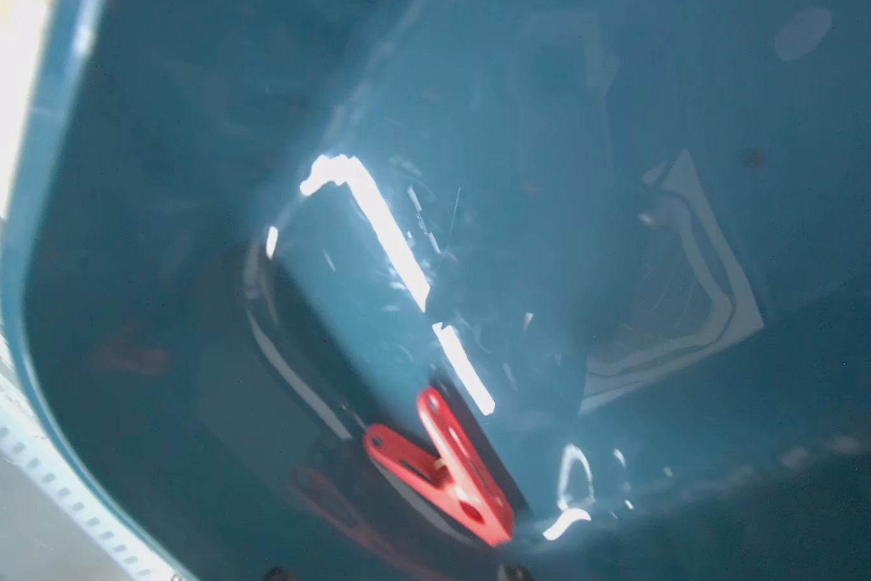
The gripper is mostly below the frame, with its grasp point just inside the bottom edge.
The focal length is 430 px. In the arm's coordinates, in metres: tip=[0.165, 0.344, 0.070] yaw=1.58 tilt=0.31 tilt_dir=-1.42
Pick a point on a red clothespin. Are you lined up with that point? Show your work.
Red clothespin: pixel (448, 478)
Going straight down, the gripper lands at: (445, 432)
Gap right in the picture ≈ 0.002 m
Gap up in the picture ≈ -0.017 m
Picture right, in the arm's axes = (cos(yaw), sin(yaw)) = (cos(1.58), sin(1.58)) = (-0.009, 1.000)
Picture up, in the arm's axes = (-sin(yaw), cos(yaw)) = (-1.000, -0.009)
Move = gap right · picture right + gap up · picture up = 0.002 · (-0.009, 1.000) + (-0.017) · (-1.000, -0.009) = (0.017, 0.002) m
Goal = tip + move = (0.165, 0.344) + (0.017, 0.002) = (0.182, 0.346) m
Distance to move = √(0.017² + 0.002²) = 0.017 m
Lined up (within 0.02 m)? 0.017 < 0.02, so yes
